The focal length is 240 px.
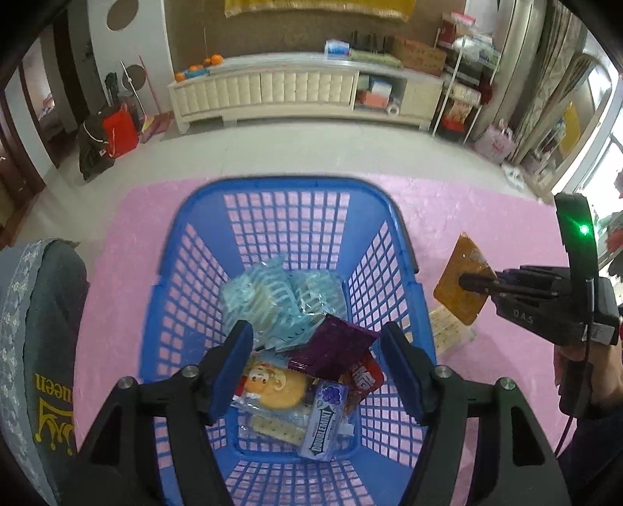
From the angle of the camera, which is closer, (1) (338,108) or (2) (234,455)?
(2) (234,455)

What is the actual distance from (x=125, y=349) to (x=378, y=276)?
315 millimetres

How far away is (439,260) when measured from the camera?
31.3cm

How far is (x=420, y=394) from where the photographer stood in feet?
0.216

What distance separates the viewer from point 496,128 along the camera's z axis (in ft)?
3.765

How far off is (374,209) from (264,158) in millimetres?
1070

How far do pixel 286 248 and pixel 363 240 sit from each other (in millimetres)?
82

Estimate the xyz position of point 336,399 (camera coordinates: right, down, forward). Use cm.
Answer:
(1.9, 12.5, 18.9)

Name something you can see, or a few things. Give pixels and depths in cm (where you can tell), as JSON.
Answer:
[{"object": "blue basket", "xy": [393, 225], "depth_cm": 17.5}, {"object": "purple packet", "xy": [331, 346], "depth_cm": 18.9}, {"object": "orange packet", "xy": [458, 300], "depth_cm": 22.8}, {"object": "grey cushion", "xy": [43, 350]}, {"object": "long white cabinet", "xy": [304, 93], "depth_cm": 116.4}]

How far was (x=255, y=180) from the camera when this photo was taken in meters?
0.188

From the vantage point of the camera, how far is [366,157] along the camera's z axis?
1153 millimetres

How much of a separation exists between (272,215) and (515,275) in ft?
0.832

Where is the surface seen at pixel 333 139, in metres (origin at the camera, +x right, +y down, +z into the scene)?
(0.104, -0.688, 1.218)

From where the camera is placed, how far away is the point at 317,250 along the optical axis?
260mm

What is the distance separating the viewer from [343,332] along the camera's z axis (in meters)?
0.181

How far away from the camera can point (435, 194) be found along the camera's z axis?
1.266ft

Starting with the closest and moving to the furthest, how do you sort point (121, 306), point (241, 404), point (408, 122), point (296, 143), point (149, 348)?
point (149, 348), point (241, 404), point (121, 306), point (296, 143), point (408, 122)

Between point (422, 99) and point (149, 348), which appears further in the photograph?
point (422, 99)
